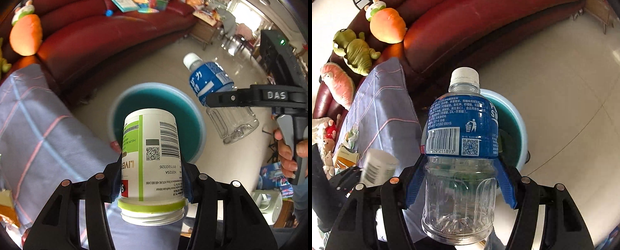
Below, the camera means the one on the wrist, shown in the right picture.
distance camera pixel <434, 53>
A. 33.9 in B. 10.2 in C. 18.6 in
C
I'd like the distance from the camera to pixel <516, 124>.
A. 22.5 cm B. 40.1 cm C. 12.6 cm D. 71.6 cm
A
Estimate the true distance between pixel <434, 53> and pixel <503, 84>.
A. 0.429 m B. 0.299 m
A
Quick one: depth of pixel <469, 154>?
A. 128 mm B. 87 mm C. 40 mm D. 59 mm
B
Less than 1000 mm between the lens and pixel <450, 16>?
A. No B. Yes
B
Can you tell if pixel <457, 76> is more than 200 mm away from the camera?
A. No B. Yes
A
